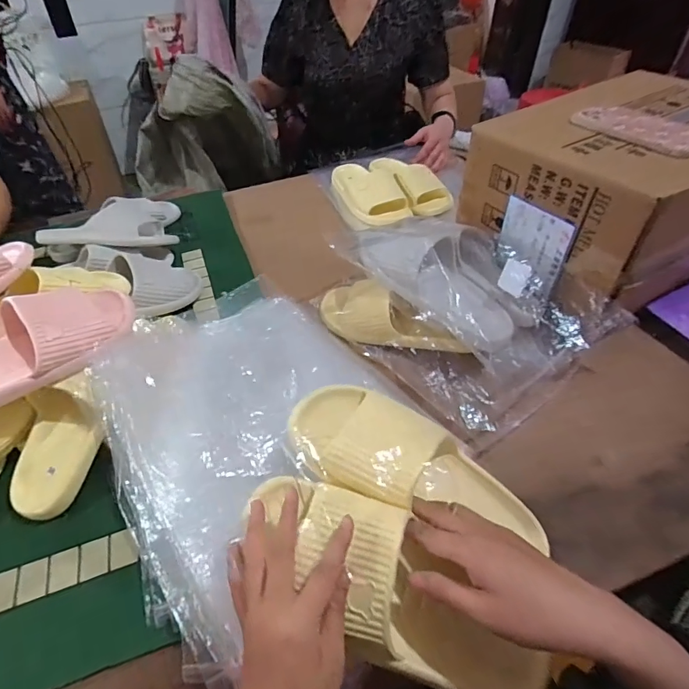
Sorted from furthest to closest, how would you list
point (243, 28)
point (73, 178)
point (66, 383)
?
point (243, 28), point (73, 178), point (66, 383)

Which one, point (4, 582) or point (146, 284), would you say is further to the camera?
point (146, 284)

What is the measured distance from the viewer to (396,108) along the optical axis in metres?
1.152

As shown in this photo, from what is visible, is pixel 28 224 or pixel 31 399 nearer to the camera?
pixel 31 399

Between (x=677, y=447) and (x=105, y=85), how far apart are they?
2.435 meters

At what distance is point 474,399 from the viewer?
55.5 centimetres

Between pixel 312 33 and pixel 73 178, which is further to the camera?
pixel 73 178

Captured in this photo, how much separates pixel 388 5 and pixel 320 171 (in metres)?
0.401

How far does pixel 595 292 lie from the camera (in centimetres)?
59.4

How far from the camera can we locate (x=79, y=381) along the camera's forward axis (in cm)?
50.0

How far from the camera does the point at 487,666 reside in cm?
36.4

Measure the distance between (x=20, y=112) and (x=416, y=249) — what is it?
143.1cm

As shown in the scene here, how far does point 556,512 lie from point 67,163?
1.794m

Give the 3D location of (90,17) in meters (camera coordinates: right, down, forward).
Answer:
(-1.094, -1.411, 1.753)

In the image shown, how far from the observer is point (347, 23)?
0.995 metres

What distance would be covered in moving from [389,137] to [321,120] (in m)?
0.194

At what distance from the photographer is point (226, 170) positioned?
113.2cm

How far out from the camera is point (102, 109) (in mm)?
1973

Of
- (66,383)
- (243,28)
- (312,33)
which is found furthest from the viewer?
(243,28)

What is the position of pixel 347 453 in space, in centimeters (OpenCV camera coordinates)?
(0.2, 9.7, 40.4)

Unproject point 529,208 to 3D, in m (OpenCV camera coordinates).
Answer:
(0.255, -0.191, 0.625)

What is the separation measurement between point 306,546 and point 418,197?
706 millimetres

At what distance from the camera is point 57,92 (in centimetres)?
174.1
